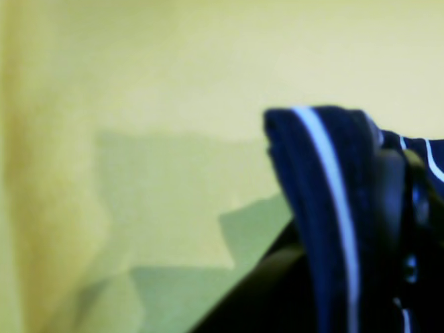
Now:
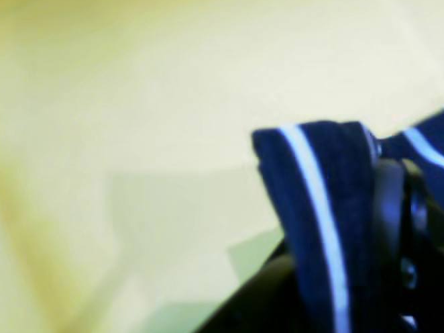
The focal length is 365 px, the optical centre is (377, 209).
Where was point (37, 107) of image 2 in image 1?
[79, 50]
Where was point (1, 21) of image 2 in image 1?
out of view
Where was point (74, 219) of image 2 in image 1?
[90, 184]
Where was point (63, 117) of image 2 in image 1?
[105, 67]
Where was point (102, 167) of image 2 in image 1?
[136, 131]
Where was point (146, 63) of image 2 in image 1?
[210, 29]
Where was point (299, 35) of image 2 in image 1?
[376, 36]
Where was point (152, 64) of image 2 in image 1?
[216, 32]
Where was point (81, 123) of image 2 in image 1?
[124, 78]
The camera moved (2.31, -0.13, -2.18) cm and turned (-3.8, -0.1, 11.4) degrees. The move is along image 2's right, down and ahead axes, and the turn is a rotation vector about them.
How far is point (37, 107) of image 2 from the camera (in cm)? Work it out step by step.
Same point in image 1: (79, 50)
Lens distortion: too large to triangulate
Estimated depth ≈ 14.7 cm
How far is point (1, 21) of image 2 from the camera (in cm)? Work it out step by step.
Same point in image 1: out of view, so can't triangulate
Estimated depth ≈ 15.3 cm
